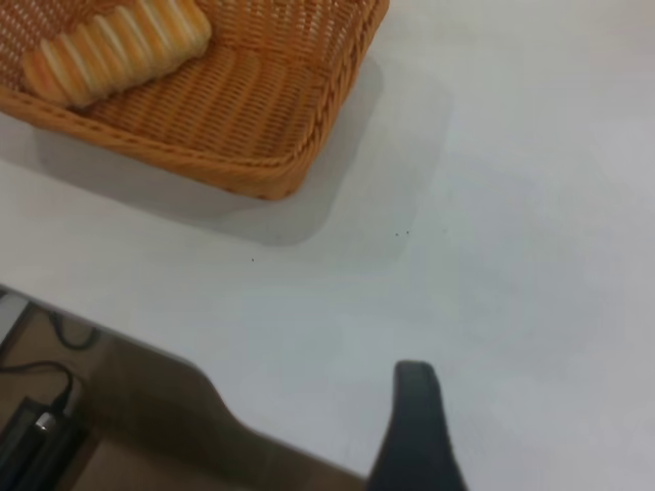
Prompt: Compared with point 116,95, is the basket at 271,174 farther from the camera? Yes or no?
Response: No.

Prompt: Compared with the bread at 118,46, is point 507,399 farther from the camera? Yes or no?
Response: No.

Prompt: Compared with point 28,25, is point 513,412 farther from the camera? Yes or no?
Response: No.

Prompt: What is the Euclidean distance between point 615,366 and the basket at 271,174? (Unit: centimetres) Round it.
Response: Approximately 26 cm.

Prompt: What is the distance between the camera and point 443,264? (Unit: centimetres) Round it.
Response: Approximately 45 cm.

